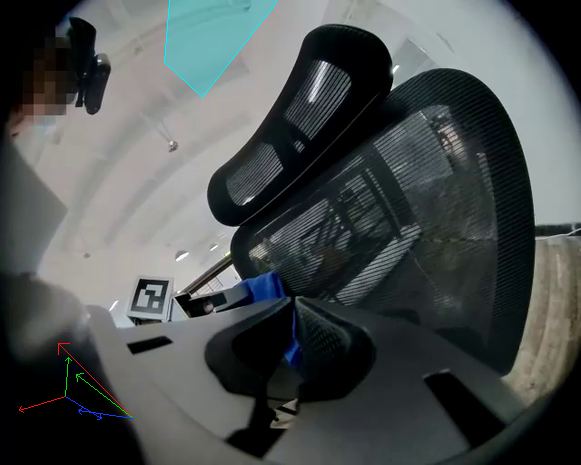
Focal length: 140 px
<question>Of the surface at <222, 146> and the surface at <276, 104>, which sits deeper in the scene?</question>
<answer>surface at <222, 146></answer>
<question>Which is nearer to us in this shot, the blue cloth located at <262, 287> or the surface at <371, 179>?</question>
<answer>surface at <371, 179></answer>
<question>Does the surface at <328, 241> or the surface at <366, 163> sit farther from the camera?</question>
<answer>surface at <328, 241></answer>
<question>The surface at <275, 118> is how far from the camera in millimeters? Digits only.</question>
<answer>187</answer>
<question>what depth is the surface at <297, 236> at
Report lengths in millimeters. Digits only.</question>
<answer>220</answer>
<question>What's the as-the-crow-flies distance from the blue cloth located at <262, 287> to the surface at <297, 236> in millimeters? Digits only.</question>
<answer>107</answer>
